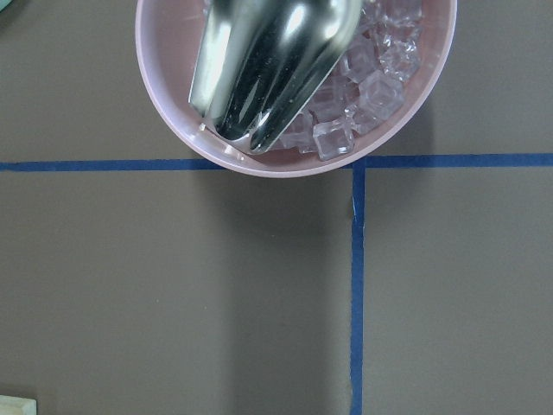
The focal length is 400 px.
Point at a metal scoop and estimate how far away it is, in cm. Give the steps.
Position in the image: (268, 60)
Edge pixels: (199, 52), (323, 81)
Size in pixels = √((323 - 199)² + (81 - 52)²) = 127 px
Actual size ≈ 9.0 cm
Distance from the camera = focal length × actual size / size in pixels = 400 × 9.0 / 127 = 28.3 cm
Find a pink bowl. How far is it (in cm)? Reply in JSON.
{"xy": [172, 112], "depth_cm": 26.9}
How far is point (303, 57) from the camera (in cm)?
25.9
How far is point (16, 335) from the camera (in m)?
0.397
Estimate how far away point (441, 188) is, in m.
0.319
